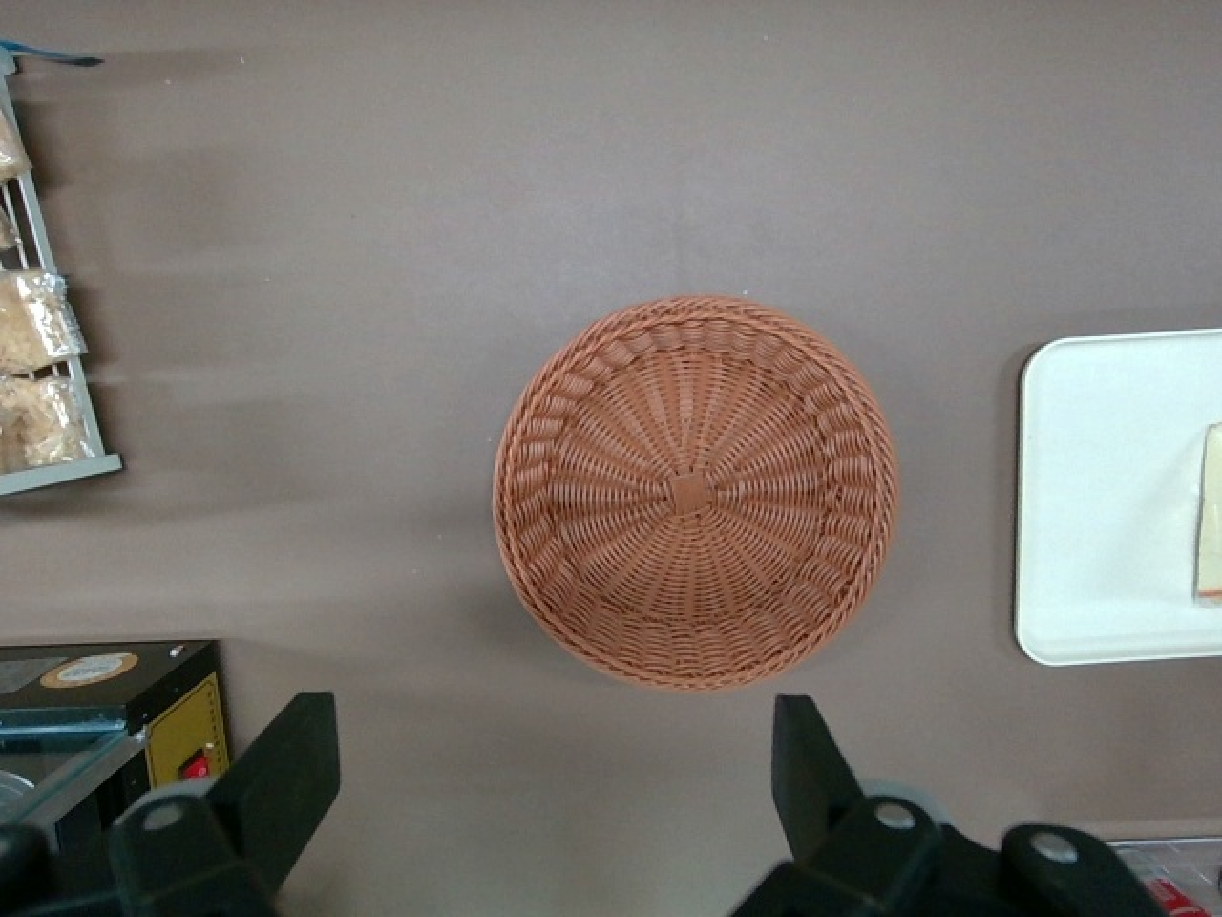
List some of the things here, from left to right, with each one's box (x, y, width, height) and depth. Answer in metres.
clear plastic package: [0, 269, 86, 105]; 0.524 m
clear plastic package: [0, 376, 94, 96]; 0.537 m
black yellow box: [0, 640, 229, 208]; 0.487 m
round wicker basket: [495, 296, 402, 396]; 0.578 m
white rectangular tray: [1016, 331, 206, 334]; 0.583 m

